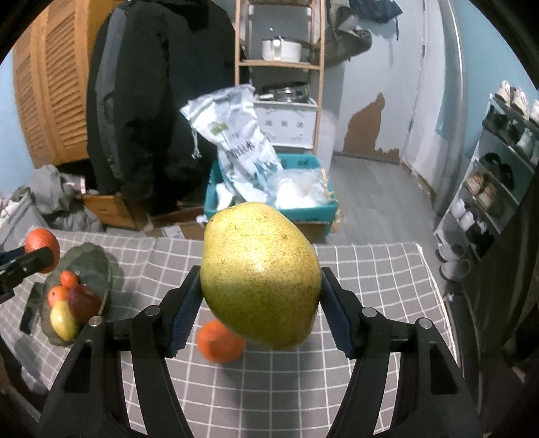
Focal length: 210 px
Ignore everything else; how wide is the pear at pixel (261, 276)?
around 5.8 cm
What's the range from the camera to the pear at pixel (261, 276)?
around 8.1 cm
